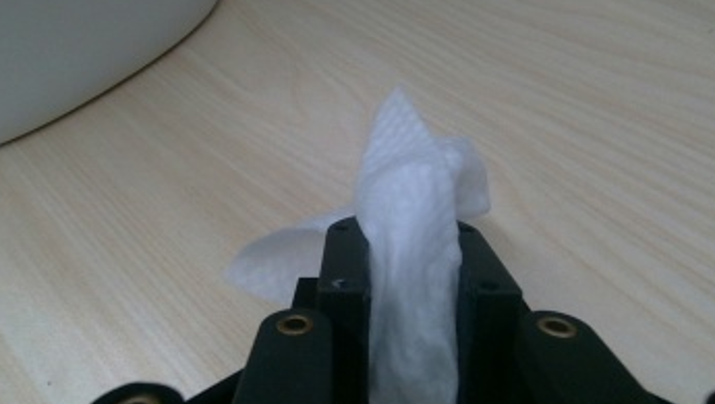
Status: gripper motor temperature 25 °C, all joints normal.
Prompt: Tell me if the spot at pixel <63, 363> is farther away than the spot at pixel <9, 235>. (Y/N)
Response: N

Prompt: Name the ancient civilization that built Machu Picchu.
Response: The Inca

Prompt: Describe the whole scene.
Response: A black gripper is holding a crumpled white tissue between its two jaws. Behind it is a pale surface with a wood-grain pattern, and part of a rounded, light grey object shows in the top left corner.

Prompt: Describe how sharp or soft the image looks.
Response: Slightly soft and grainy

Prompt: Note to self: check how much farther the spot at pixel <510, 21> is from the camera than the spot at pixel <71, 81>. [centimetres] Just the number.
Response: 3.0

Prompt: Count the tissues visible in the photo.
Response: One

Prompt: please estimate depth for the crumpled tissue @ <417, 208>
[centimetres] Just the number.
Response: 8.6

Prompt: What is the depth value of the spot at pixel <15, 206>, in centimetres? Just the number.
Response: 16.6

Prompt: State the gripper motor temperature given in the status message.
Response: The gripper motor temperature is 25 °C.

